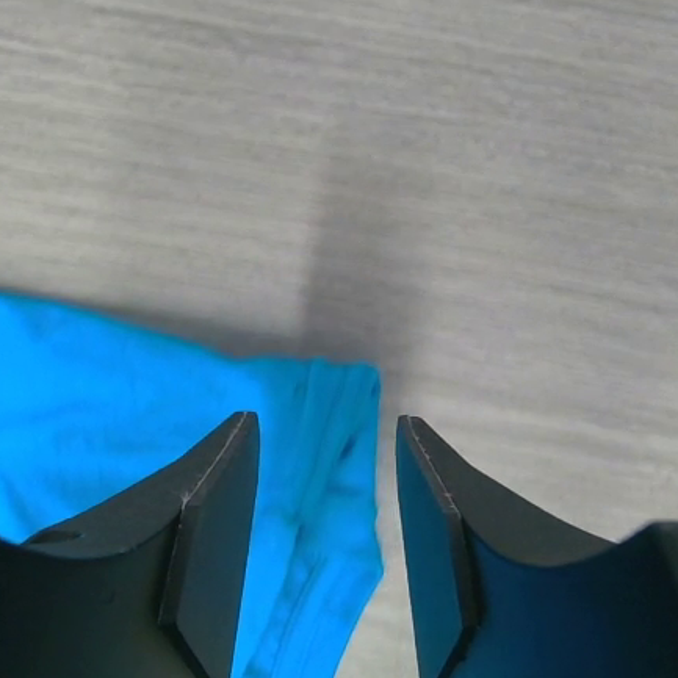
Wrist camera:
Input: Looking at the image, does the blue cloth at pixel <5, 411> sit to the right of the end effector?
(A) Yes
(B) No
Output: (B) No
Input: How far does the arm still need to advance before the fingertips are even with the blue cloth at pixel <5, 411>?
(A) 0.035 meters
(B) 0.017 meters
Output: (A) 0.035 meters
